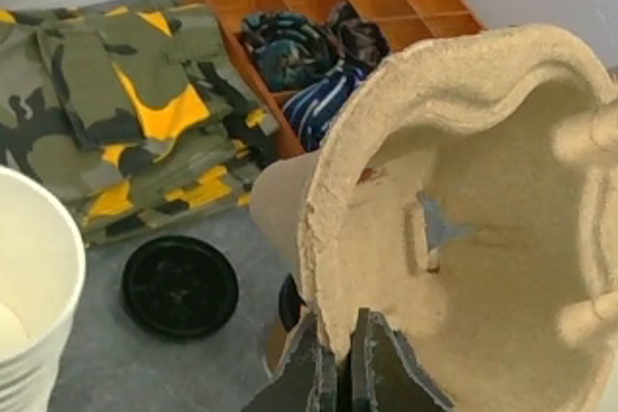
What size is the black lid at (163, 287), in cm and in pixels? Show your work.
Real size ≈ 8.8 cm
Opposite edges: (123, 287), (237, 287)
Size in the image = 237 - 123 = 114 px
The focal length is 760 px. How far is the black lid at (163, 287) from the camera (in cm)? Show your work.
Distance from the camera = focal length · real size / size in the image = 760 · 8.8 / 114 = 58.7 cm
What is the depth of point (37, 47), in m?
0.64
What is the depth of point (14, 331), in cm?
35.7
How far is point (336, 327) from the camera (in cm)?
12.4
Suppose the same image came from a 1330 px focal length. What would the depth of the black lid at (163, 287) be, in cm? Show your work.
Distance from the camera = focal length · real size / size in the image = 1330 · 8.8 / 114 = 102.7 cm
